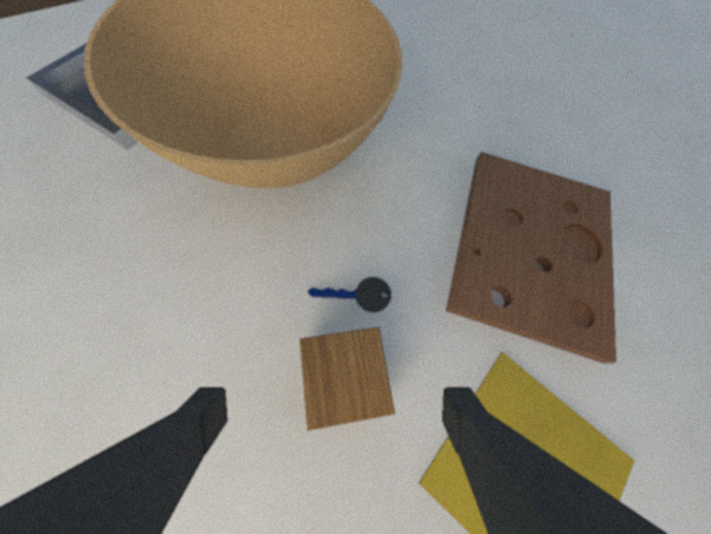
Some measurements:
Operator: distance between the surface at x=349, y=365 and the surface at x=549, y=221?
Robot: ~7.4 inches
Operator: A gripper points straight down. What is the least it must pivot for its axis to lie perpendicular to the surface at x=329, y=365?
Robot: ~0 degrees
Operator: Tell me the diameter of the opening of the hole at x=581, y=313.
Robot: ~0.7 inches
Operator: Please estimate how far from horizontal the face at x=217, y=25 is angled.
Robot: ~62 degrees
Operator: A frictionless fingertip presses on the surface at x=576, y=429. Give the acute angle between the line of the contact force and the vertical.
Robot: ~0 degrees
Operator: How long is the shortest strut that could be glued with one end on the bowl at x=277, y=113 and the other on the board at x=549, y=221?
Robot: ~3.7 inches
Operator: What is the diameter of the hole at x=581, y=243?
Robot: ~1.3 inches
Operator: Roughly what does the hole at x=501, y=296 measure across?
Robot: ~0.6 inches
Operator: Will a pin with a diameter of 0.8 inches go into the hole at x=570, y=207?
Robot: No
